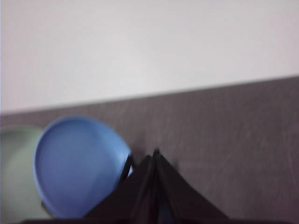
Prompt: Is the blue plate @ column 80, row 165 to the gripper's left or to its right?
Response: left

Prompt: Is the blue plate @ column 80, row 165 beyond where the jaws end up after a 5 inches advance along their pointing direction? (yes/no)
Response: yes

